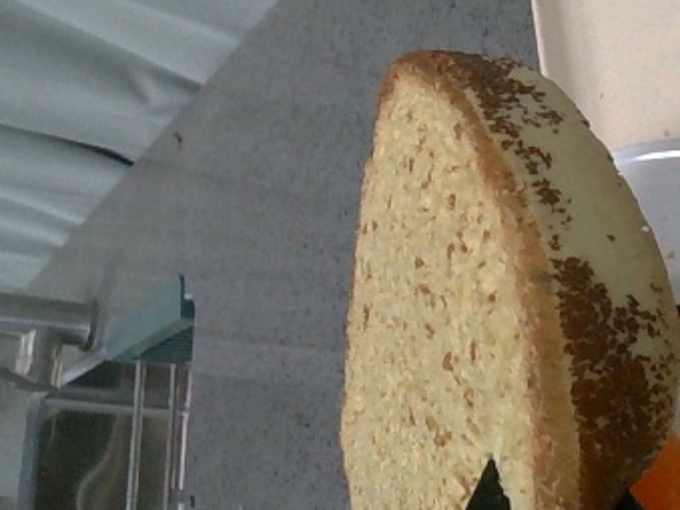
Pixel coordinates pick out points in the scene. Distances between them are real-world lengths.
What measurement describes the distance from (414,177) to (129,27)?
52.2 centimetres

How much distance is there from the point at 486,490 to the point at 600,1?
0.239 m

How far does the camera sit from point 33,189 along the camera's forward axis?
88.0 centimetres

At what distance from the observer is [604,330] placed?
7.6 cm

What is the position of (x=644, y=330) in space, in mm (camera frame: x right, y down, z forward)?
(31, 8, 77)

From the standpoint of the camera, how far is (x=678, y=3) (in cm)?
24.4

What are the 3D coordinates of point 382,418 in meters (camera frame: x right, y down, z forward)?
(0.009, 0.033, 0.161)

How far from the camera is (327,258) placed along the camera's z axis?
443 mm

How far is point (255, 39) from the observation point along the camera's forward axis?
59.5cm

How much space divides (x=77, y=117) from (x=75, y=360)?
24.8 centimetres

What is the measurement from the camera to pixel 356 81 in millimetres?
444

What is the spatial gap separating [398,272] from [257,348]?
14.58 inches

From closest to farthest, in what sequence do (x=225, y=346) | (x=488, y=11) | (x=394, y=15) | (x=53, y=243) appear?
(x=488, y=11) → (x=394, y=15) → (x=225, y=346) → (x=53, y=243)

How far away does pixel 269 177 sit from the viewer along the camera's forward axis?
1.744ft

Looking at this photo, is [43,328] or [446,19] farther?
[43,328]

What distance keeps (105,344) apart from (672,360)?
2.539ft

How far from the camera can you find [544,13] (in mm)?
289

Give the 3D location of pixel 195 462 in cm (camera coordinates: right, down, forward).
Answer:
(-10.0, 14.7, 57.8)

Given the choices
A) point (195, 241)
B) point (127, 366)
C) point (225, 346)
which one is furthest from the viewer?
point (127, 366)

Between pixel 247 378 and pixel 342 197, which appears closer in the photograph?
pixel 342 197

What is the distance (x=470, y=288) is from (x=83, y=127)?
0.687 m

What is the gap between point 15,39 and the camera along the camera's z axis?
0.628 m
